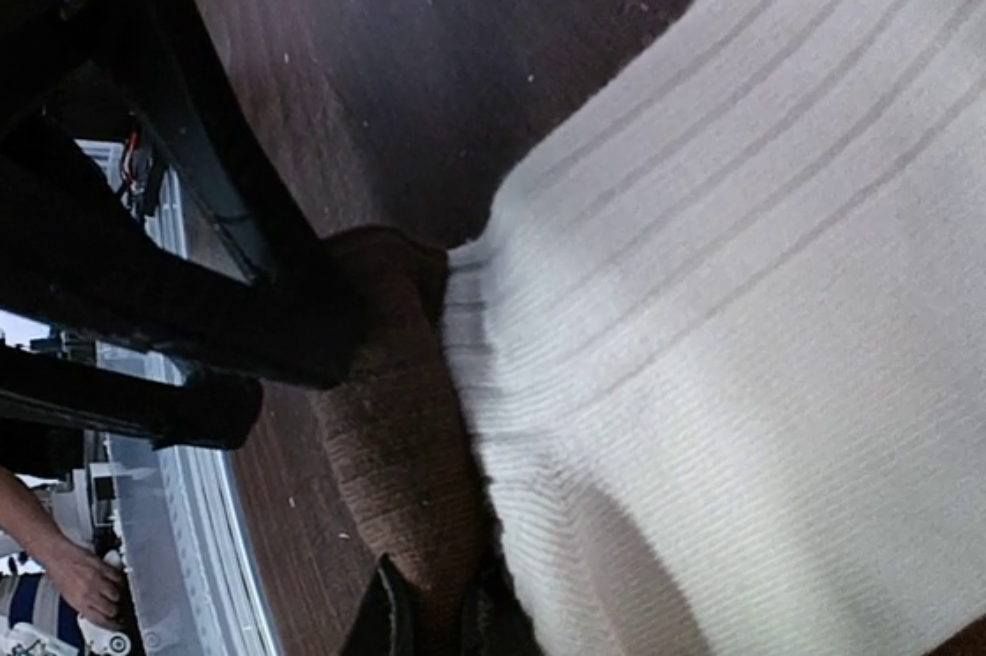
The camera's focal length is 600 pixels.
gripper-frame up/down to the pale fabric located at (717, 302) - up 57 mm
TCP lateral offset to the pale fabric located at (717, 302) - right 32 mm
camera-to-pale fabric located at (717, 302) distance - 65 mm
